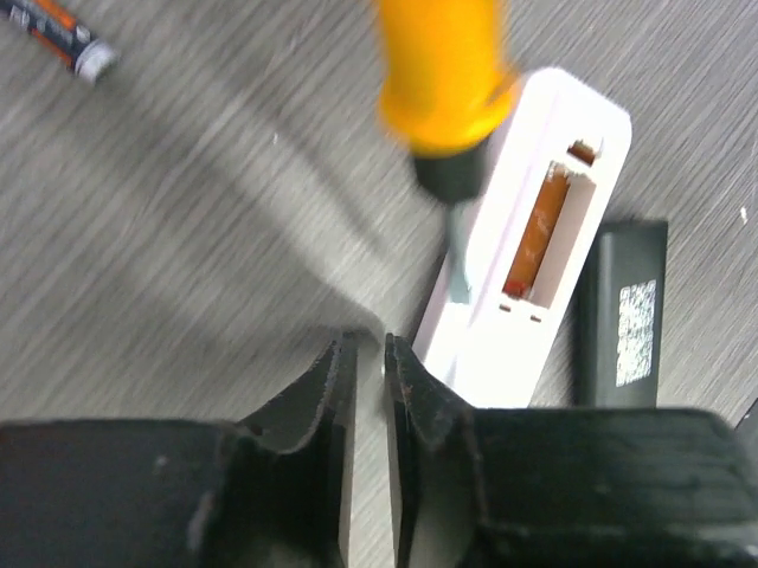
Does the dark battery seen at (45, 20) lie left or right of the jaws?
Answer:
left
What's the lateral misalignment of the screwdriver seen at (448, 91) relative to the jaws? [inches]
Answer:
right: 0.5 inches
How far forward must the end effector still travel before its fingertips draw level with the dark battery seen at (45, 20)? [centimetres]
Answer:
approx. 3.5 centimetres
